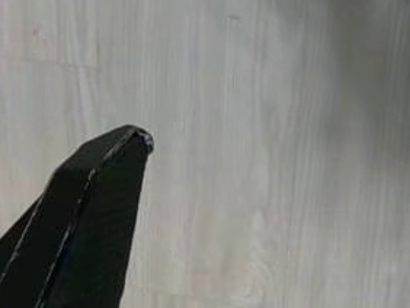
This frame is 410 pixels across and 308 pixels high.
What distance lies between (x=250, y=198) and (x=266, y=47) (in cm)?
14.5

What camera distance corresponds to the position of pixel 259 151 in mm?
545

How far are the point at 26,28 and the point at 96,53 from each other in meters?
0.070

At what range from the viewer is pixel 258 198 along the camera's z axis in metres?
0.562

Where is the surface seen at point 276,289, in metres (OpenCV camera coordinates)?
(0.071, 0.132, 0.591)

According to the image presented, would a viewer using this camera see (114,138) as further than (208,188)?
No

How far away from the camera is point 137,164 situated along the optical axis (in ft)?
0.356

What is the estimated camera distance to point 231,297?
606 mm

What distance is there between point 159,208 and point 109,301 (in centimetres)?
49.9

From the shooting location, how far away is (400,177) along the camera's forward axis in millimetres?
518

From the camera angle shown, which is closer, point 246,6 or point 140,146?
point 140,146

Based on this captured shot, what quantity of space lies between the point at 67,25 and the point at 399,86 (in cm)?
30.1

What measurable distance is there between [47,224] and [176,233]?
51.7cm

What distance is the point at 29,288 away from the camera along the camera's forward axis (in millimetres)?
74

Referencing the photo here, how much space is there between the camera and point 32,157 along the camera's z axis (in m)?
0.609

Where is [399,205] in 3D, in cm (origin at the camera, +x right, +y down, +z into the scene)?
(17.5, 4.8, 52.7)

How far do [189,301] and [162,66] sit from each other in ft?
0.788

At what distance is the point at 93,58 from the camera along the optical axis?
0.554 meters

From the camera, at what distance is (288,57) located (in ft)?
1.658

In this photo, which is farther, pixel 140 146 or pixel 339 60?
pixel 339 60

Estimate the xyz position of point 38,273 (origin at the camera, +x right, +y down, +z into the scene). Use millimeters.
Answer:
(-19, 14, 75)
